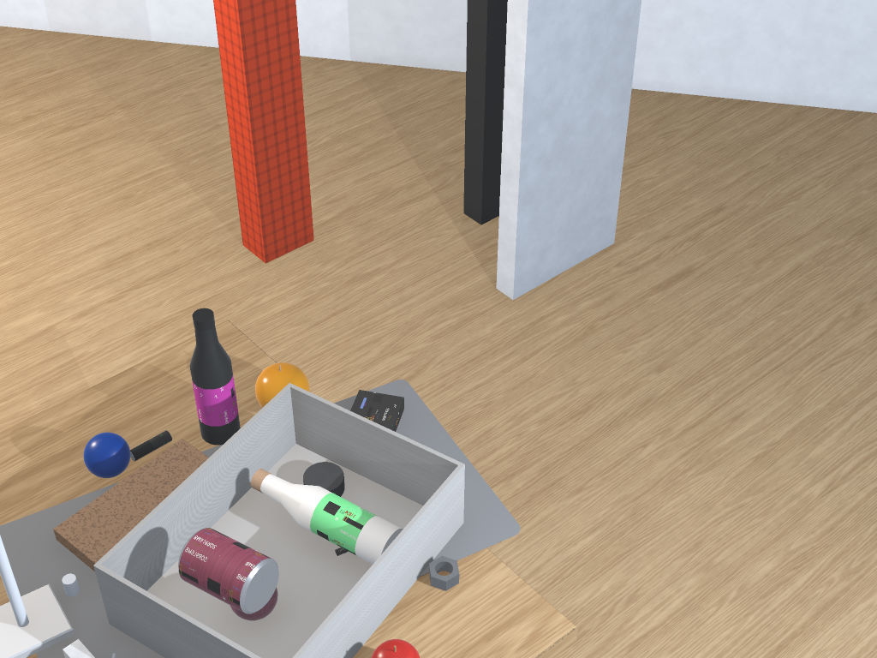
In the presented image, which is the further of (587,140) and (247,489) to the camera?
(587,140)

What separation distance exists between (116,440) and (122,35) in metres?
2.653

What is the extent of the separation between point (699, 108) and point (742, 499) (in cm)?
158.2

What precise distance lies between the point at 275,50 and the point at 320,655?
5.727ft

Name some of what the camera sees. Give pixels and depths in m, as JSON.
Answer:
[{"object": "cylinder", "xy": [325, 477], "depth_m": 1.841}, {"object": "battery", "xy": [150, 445], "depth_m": 1.908}]

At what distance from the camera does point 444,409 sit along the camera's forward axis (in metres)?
2.867

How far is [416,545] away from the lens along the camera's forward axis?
1691 mm

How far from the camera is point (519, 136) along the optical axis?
2.855 m

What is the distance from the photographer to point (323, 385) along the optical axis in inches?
115.19

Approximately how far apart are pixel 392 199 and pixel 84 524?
6.109ft

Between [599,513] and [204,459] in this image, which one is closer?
[204,459]

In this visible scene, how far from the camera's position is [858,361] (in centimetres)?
299.1

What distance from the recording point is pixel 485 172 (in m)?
3.293

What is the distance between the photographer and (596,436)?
280.2 centimetres

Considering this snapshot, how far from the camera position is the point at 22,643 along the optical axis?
64.56 inches

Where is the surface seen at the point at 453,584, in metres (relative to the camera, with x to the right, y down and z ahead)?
(0.020, 0.345, 1.725)

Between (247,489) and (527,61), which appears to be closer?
(247,489)

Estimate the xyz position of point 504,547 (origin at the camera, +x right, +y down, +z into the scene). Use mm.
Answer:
(131, 439, 2563)
